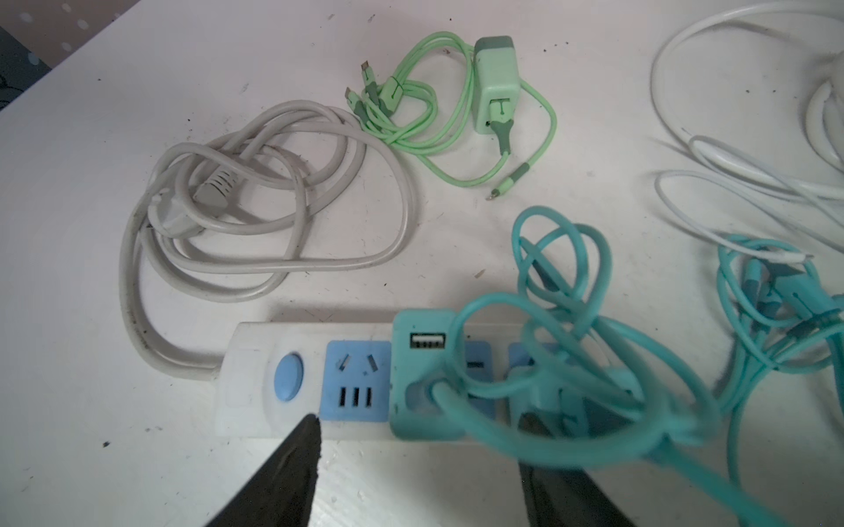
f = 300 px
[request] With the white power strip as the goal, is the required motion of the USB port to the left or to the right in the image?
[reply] left
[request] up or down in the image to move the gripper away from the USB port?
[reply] down
